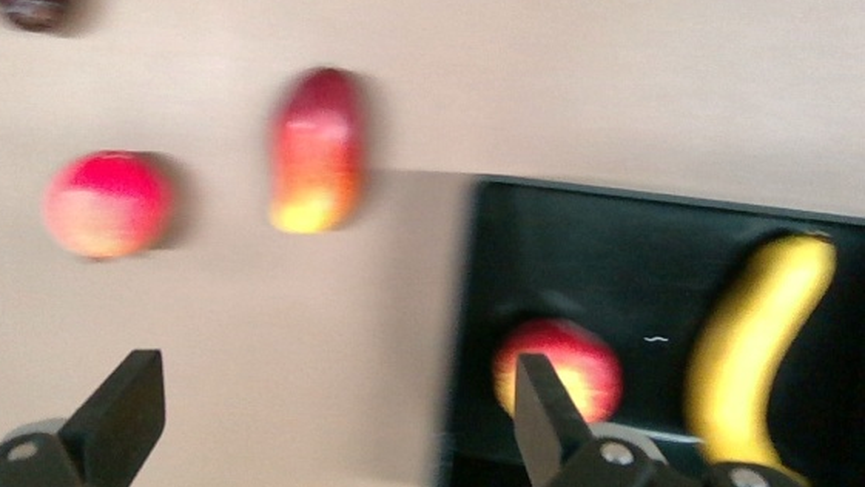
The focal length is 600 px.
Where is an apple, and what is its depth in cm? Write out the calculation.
Location: (110, 201)
Endpoints: (107, 151), (107, 258)
Span in pixels = 258 - 151 = 107 px
Real span ≈ 7.7 cm
Depth = focal length × real span / span in pixels = 600 × 7.7 / 107 = 43.2 cm
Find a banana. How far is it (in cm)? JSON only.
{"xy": [747, 336], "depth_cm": 39.7}
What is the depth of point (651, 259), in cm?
44.0
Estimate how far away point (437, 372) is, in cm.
46.8
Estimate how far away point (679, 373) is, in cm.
44.4
